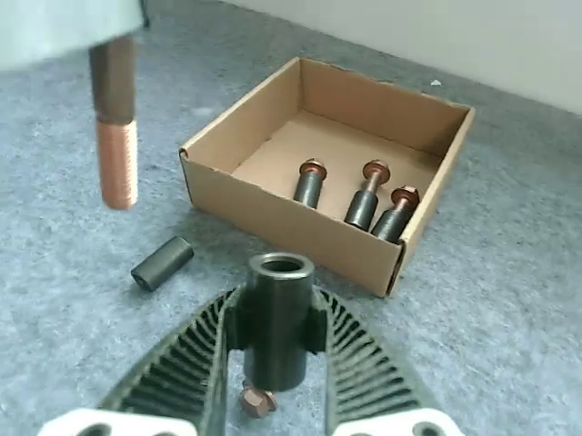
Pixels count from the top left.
nearest pick (pixel x=318, y=16, the black held sleeve @ x=277, y=318): The black held sleeve @ x=277, y=318.
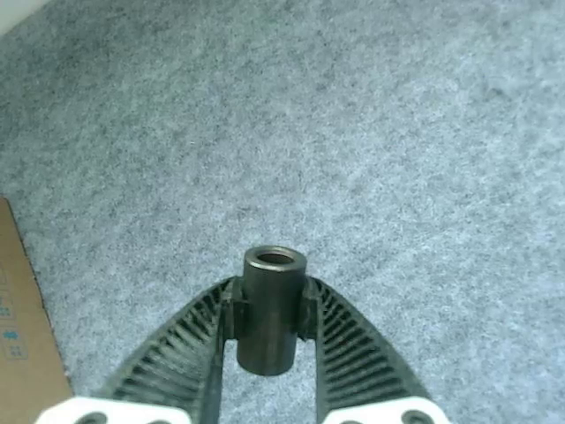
nearest pick (pixel x=320, y=153, the dark sleeve @ x=271, y=319): The dark sleeve @ x=271, y=319.
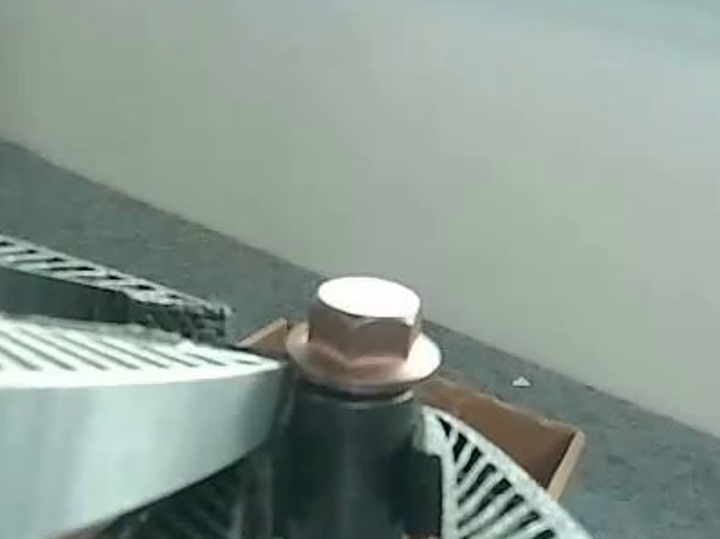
nearest pick (the bolt @ x=363, y=330, pixel x=493, y=350): The bolt @ x=363, y=330.
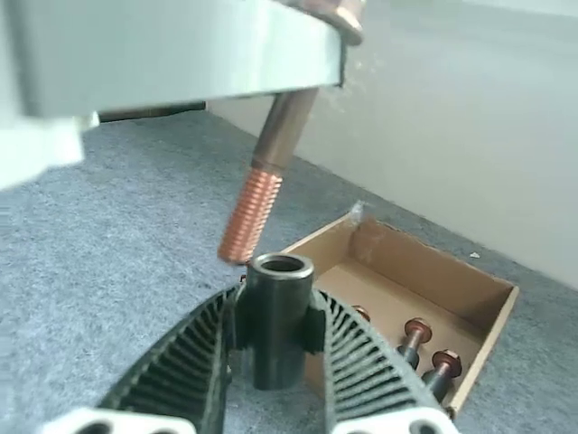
nearest pick (pixel x=477, y=243, the dark sleeve @ x=276, y=312): The dark sleeve @ x=276, y=312.
